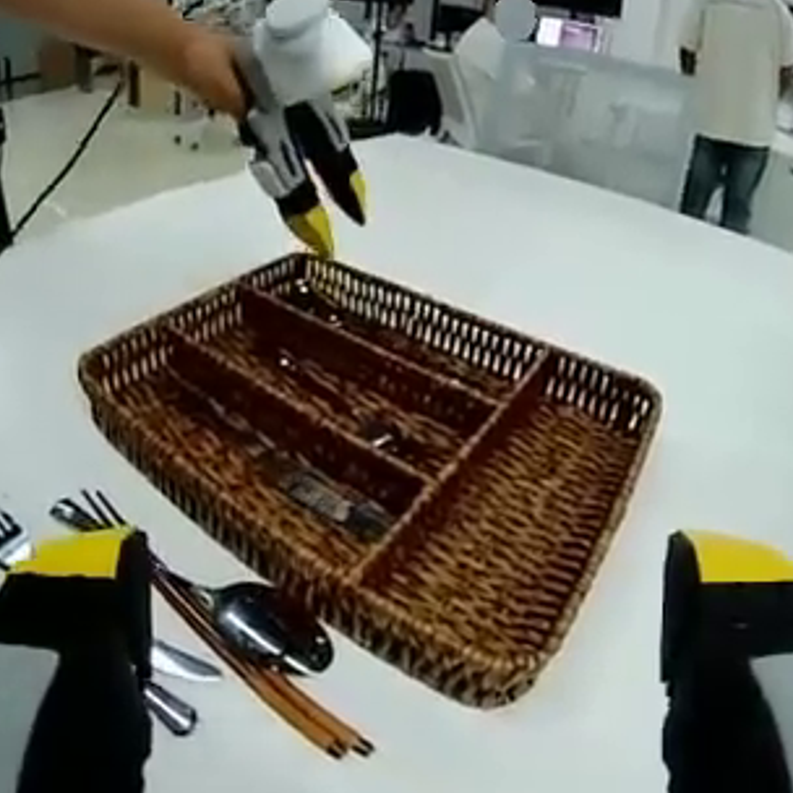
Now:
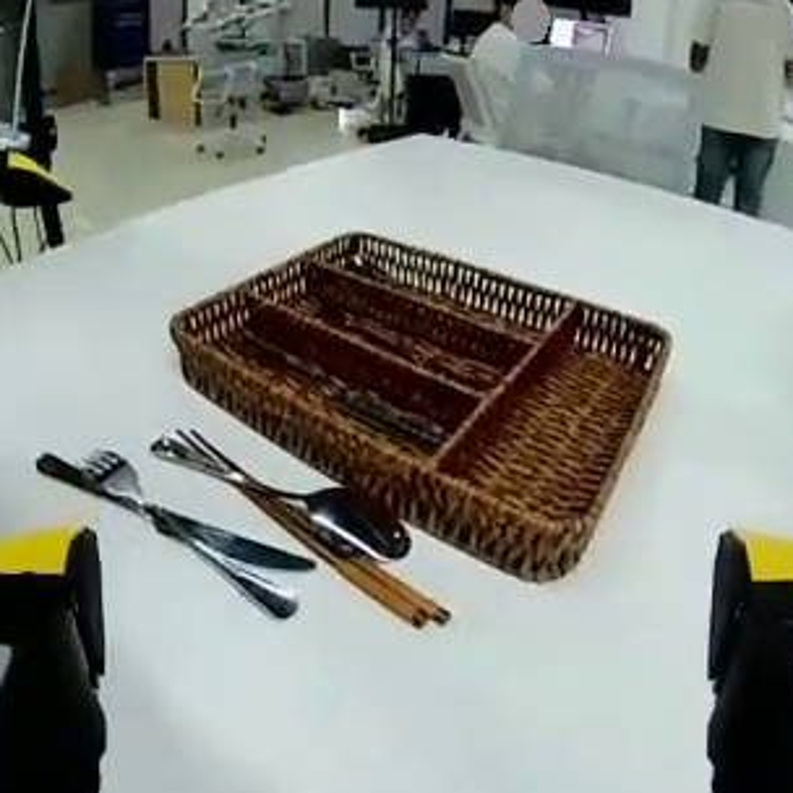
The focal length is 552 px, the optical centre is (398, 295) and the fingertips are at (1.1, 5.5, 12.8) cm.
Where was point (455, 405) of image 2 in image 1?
[396, 484]
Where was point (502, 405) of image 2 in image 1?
[453, 485]
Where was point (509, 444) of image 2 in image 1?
[461, 529]
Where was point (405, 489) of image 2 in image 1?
[325, 595]
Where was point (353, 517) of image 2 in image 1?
[267, 618]
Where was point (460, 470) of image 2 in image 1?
[395, 570]
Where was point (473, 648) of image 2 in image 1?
[402, 784]
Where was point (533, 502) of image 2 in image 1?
[484, 606]
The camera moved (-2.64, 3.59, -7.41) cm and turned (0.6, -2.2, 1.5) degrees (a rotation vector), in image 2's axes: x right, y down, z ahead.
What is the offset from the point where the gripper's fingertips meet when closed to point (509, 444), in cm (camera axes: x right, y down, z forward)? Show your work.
In image 1: (461, 529)
Lens distortion: too large to triangulate
Depth: about 38.1 cm
Right of the camera: about 8.0 cm
Down from the camera: about 10.7 cm
Offset = (right, down, depth) - fingertips = (8.0, 10.7, 38.1) - (1.1, 5.5, 12.8) = (6.9, 5.2, 25.3) cm
Between the fingers? no
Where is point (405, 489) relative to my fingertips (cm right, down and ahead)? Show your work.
In image 1: (325, 595)
Lens distortion: too large to triangulate
Depth: about 31.3 cm
Right of the camera: about 0.4 cm
Down from the camera: about 11.5 cm
Offset = (right, down, depth) - fingertips = (0.4, 11.5, 31.3) - (1.1, 5.5, 12.8) = (-0.7, 6.0, 18.5) cm
Between the fingers? no
